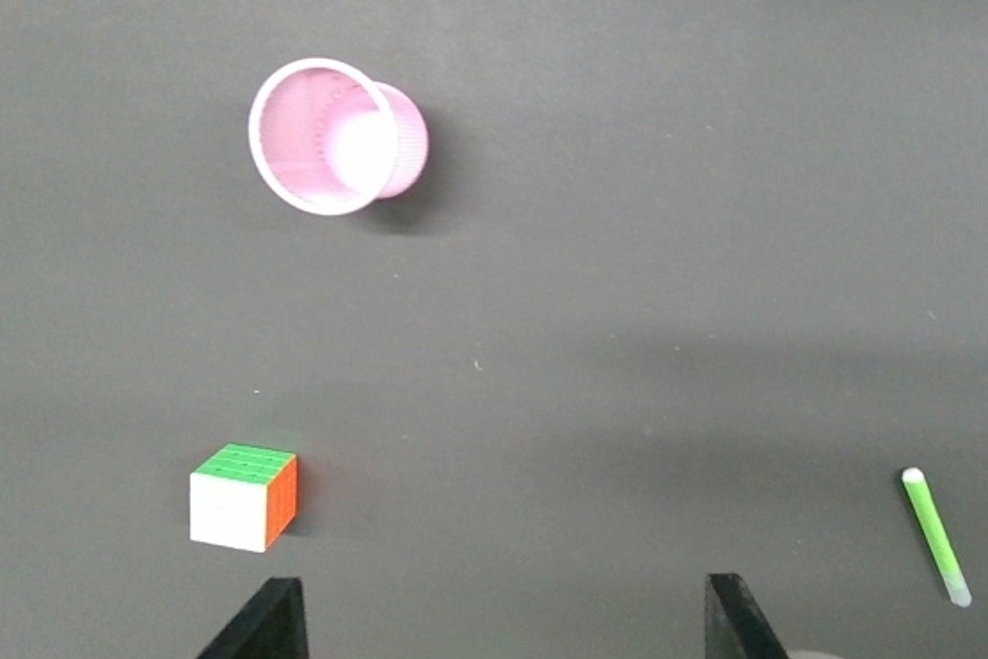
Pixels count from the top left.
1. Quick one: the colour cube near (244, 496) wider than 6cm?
Yes
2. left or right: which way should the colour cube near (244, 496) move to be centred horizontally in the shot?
Right
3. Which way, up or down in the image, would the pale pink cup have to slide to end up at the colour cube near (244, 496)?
Down
